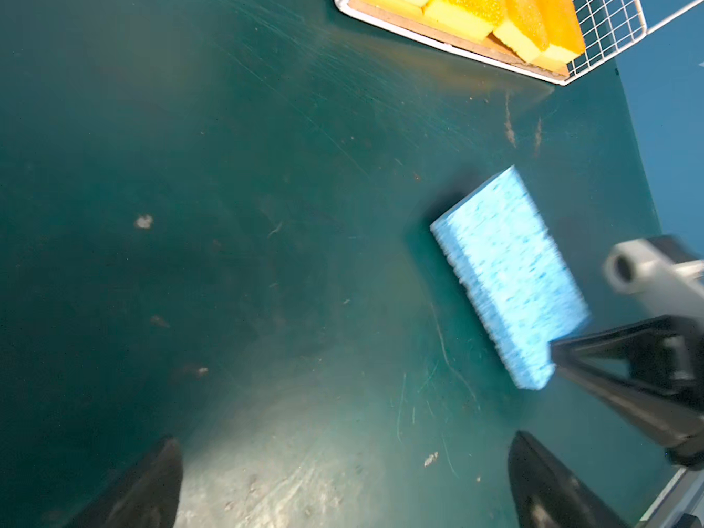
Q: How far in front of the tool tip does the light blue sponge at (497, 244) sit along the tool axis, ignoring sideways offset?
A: 13.9 cm
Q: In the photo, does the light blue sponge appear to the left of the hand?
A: No
